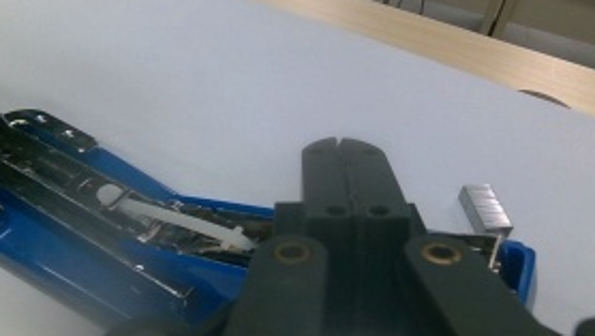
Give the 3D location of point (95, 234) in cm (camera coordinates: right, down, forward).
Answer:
(-6.6, 2.2, 15.3)

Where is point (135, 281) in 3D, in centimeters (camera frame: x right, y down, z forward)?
(-5.2, 3.6, 15.0)

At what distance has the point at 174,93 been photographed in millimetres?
245

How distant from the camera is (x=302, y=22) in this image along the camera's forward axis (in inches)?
12.19

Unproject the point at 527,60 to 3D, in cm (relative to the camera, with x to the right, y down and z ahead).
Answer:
(17.1, -7.9, 34.0)

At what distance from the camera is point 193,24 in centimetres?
29.8

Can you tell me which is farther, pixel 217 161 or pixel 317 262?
pixel 217 161

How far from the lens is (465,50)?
0.344 metres

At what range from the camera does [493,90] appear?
0.879 feet

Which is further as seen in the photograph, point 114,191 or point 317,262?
point 114,191

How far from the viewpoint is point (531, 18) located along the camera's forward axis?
1272 millimetres

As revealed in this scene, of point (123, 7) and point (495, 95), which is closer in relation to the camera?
point (495, 95)

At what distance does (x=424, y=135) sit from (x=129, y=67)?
0.544ft

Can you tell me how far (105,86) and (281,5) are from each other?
0.181 metres

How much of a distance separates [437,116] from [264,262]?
203mm

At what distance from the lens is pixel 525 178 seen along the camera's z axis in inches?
8.57

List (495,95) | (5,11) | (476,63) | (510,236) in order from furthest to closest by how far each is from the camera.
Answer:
1. (476,63)
2. (5,11)
3. (495,95)
4. (510,236)

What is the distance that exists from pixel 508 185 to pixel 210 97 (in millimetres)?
153

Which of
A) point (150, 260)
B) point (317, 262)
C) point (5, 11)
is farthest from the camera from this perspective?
point (5, 11)

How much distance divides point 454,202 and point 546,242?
0.039 m

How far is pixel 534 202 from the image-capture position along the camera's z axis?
0.208 meters

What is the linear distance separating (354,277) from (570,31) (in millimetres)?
1439

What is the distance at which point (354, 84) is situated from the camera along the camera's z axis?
0.262 m
